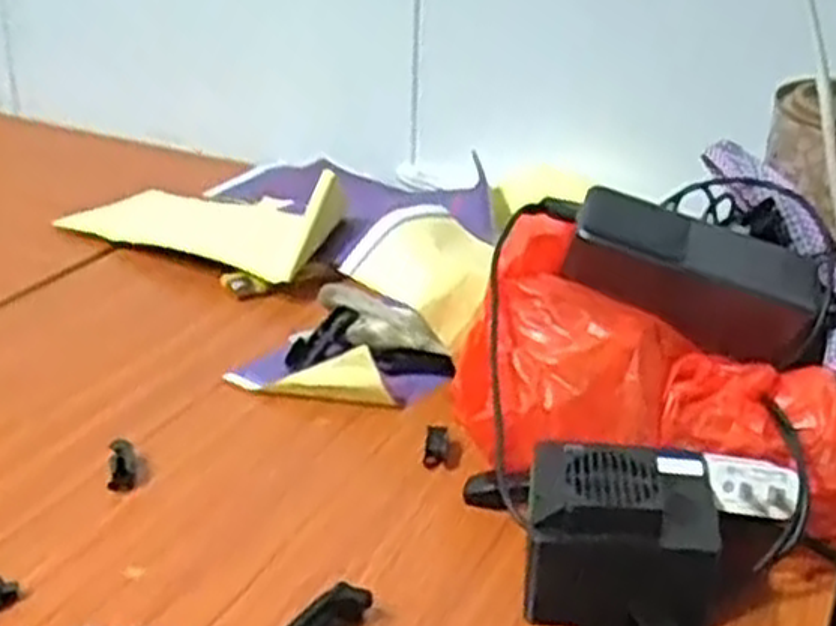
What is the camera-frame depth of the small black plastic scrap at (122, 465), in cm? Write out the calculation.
Edges: (125, 438), (121, 491)
Physical span across the view ≈ 2.5 cm
Span in pixels = √((125 − 121)² + (491 − 438)²) = 53 px
Focal length ≈ 1060 px
Distance = focal length × physical span / span in pixels = 1060 × 2.5 / 53 = 50.0 cm
